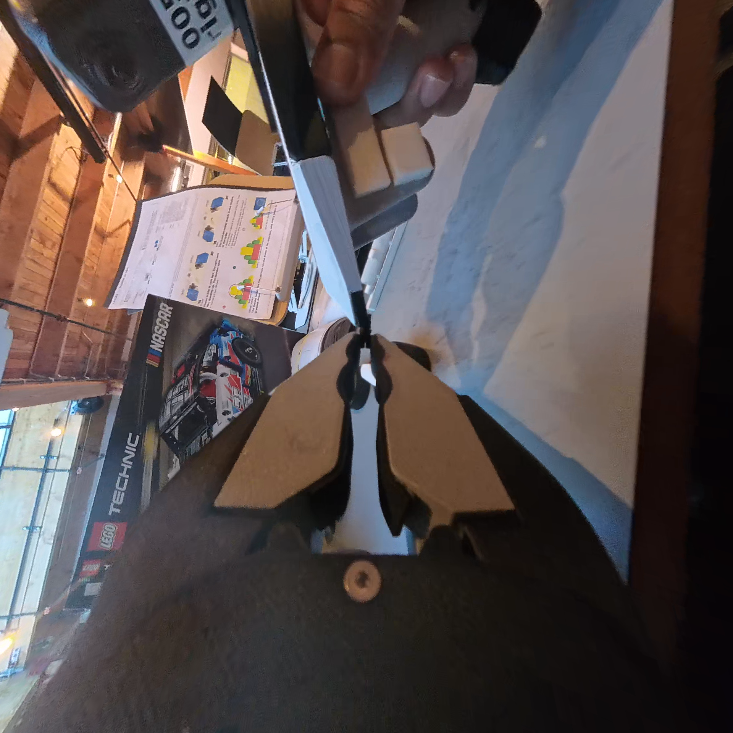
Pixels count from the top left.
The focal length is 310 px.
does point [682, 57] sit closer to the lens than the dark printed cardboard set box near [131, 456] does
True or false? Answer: True.
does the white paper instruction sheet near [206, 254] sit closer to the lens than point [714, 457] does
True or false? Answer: False.
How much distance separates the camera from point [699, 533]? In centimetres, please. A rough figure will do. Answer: 8 centimetres.
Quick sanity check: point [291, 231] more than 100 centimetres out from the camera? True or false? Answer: False.
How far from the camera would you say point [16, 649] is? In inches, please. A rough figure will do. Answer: 174 inches.
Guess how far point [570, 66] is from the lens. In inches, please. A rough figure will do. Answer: 6 inches.
